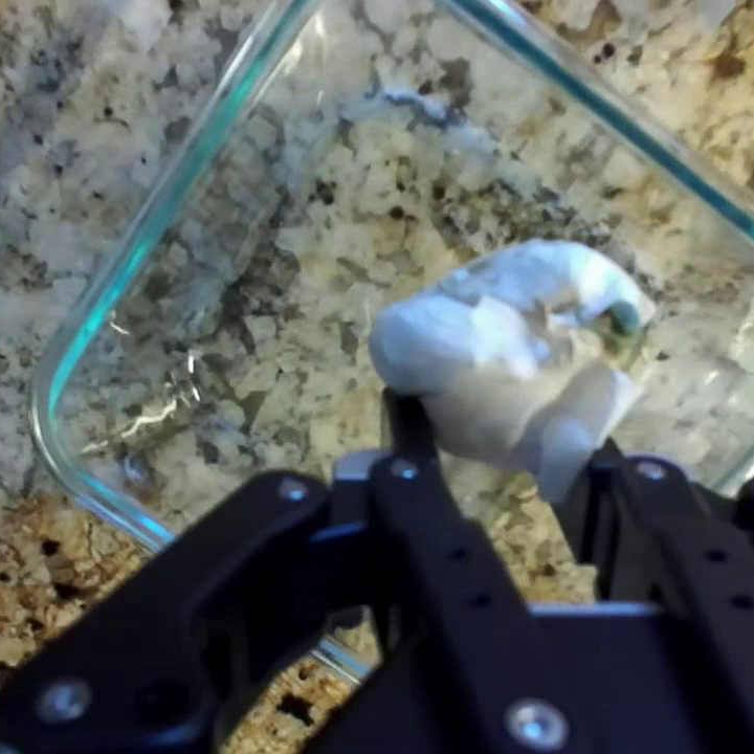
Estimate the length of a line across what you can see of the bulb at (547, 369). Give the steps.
True size ≈ 4.7 cm
Edges: (434, 285), (619, 422)
Size in the image = sqrt((619 - 434)^2 + (422 - 285)^2) = 230 px
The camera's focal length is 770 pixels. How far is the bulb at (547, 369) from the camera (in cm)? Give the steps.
Distance = focal length * true size / size in the image = 770 * 4.7 / 230 = 15.7 cm
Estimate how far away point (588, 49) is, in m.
0.230
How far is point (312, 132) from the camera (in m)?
0.240
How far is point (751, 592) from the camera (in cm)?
9.1
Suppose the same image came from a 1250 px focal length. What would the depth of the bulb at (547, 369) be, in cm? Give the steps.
Distance = focal length * true size / size in the image = 1250 * 4.7 / 230 = 25.5 cm
